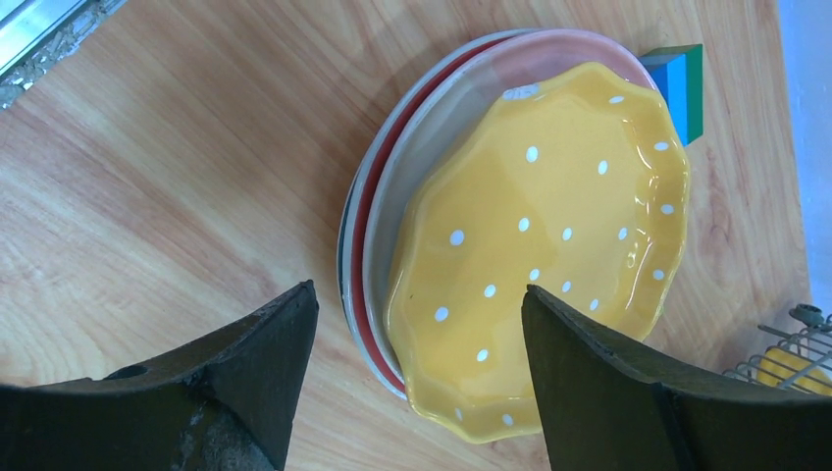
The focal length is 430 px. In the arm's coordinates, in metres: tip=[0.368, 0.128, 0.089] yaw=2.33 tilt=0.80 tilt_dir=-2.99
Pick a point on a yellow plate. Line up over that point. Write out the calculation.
Yellow plate: at (549, 235)
Going straight down, the gripper lands at: (382, 265)
Gap right in the image ~ 0.094 m
Gap up in the image ~ 0.002 m
Image right, in the arm's axes = (cos(yaw), sin(yaw)) = (cos(2.33), sin(2.33)) = (-0.688, 0.725)
Image up, in the arm's axes = (-sin(yaw), cos(yaw)) = (-0.725, -0.688)
Move = gap right * image right + gap up * image up = 0.094 * (-0.688, 0.725) + 0.002 * (-0.725, -0.688) = (-0.066, 0.067) m
Goal = tip + move = (0.368, 0.128) + (-0.066, 0.067) = (0.302, 0.195) m
Length of the move = sqrt((-0.066)**2 + 0.067**2) = 0.094 m
Lined up already (within 0.02 m)? 0.094 >= 0.02, so no
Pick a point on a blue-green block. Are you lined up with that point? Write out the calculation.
Blue-green block: at (682, 83)
Going straight down, the gripper lands at: (382, 265)
Gap right in the image ~ 0.223 m
Gap up in the image ~ 0.086 m
Image right, in the arm's axes = (cos(yaw), sin(yaw)) = (cos(2.33), sin(2.33)) = (-0.688, 0.725)
Image up, in the arm's axes = (-sin(yaw), cos(yaw)) = (-0.725, -0.688)
Move = gap right * image right + gap up * image up = 0.223 * (-0.688, 0.725) + 0.086 * (-0.725, -0.688) = (-0.216, 0.103) m
Goal = tip + move = (0.368, 0.128) + (-0.216, 0.103) = (0.152, 0.231) m
Length of the move = sqrt((-0.216)**2 + 0.103**2) = 0.239 m
Lined up (within 0.02 m)? 0.239 >= 0.02, so no
